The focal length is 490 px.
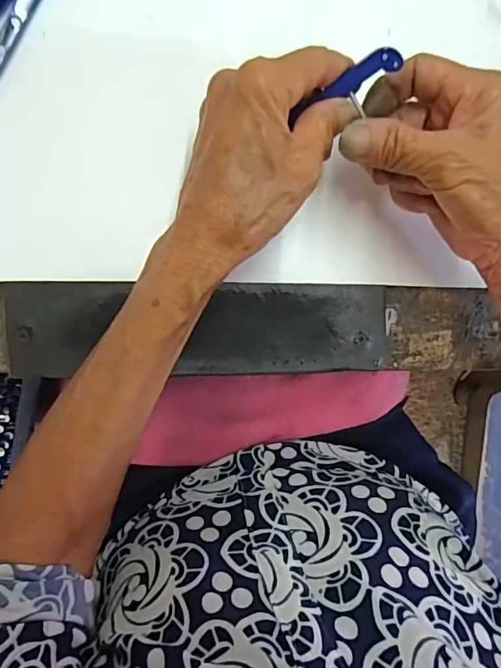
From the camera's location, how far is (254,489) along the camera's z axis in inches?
11.88

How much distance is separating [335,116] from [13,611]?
270mm

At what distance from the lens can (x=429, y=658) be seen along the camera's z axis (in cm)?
19.4

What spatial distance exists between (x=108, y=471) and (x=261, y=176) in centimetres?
15.8

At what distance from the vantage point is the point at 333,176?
11.57 inches

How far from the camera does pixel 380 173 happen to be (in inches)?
10.04

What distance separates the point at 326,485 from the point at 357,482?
21 mm

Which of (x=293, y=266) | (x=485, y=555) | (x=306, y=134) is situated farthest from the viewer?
(x=485, y=555)

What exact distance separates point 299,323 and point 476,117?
133 millimetres

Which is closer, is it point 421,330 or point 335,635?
point 335,635

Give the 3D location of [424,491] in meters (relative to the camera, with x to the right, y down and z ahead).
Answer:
(0.137, 0.124, 0.386)

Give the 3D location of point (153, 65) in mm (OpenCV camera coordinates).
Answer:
(-55, -150, 276)

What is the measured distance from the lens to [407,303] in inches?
12.30

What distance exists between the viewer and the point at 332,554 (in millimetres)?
254

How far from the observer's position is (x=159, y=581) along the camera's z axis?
0.25 meters

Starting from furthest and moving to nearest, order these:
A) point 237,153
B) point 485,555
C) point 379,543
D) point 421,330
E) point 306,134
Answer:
point 485,555, point 421,330, point 379,543, point 306,134, point 237,153

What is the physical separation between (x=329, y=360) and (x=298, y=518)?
0.09 metres

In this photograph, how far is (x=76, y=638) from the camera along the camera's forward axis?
0.22 m

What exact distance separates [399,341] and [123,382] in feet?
0.59

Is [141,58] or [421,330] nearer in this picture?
[141,58]

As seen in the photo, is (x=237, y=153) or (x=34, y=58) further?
(x=34, y=58)

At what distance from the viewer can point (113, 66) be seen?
27.0cm

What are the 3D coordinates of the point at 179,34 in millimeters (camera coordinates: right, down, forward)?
(-40, -167, 275)
